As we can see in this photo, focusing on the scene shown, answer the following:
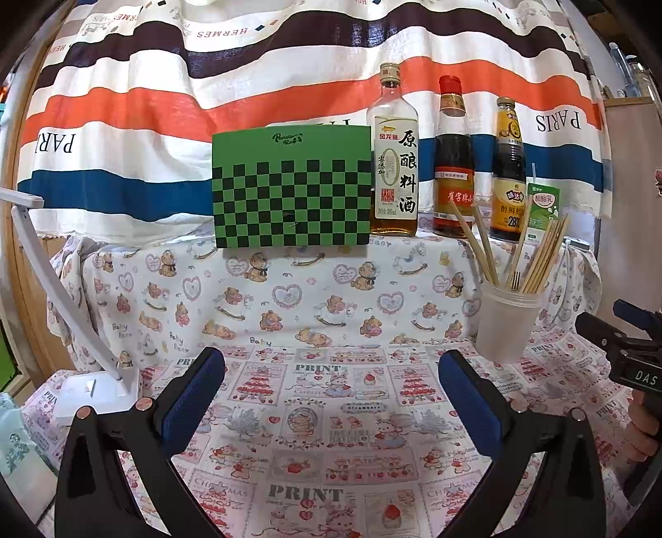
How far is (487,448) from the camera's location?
0.055m

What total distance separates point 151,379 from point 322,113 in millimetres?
463

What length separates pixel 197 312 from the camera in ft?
0.998

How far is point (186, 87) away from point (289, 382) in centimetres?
41.1

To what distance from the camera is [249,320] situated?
1.038 feet

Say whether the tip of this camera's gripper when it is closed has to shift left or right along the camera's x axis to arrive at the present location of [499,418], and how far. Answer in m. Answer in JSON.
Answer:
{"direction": "right", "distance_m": 0.052}

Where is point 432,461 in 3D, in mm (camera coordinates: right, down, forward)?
(83, 149, 153)

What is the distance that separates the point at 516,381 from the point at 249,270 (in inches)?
14.14

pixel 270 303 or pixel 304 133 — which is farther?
pixel 270 303

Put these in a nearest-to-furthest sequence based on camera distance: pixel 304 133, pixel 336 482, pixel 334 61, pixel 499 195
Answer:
pixel 336 482
pixel 304 133
pixel 334 61
pixel 499 195

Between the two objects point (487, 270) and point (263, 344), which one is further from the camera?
point (263, 344)

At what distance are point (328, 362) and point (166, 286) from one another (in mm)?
243

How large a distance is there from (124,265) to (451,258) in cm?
46.4

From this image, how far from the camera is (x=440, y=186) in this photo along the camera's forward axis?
323mm

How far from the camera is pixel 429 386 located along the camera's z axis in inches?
9.77

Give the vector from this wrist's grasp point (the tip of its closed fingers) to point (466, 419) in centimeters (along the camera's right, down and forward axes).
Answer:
(5.0, 1.7, -5.8)

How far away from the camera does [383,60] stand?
0.977 ft

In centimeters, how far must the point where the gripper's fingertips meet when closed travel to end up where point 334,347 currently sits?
21.5

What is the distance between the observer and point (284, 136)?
23.0 centimetres

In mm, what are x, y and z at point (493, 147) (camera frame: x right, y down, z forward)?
(262, -206, 305)

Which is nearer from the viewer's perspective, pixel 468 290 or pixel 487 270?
pixel 487 270

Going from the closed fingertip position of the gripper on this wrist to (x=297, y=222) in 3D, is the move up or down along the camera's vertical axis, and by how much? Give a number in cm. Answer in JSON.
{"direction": "up", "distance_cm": 9.1}

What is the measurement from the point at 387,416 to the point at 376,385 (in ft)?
0.159

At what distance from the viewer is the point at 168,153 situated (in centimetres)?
26.8

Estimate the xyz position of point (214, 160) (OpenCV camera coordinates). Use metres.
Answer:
(-0.124, -0.125, 0.234)

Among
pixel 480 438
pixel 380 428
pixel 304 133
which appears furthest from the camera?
pixel 304 133

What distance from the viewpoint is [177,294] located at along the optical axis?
30.3 centimetres
